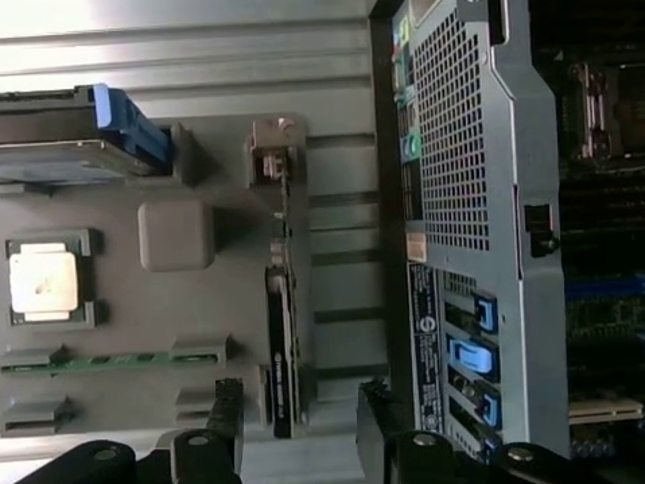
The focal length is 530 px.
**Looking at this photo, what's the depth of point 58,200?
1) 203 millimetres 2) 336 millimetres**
2

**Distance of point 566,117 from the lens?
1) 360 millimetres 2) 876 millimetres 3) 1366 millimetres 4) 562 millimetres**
1

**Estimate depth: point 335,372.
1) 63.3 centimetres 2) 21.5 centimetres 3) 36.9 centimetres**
3

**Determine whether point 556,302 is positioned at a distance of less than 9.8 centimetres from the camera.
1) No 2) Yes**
1

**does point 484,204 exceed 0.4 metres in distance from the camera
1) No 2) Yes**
1

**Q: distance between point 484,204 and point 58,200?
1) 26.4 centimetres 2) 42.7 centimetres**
1

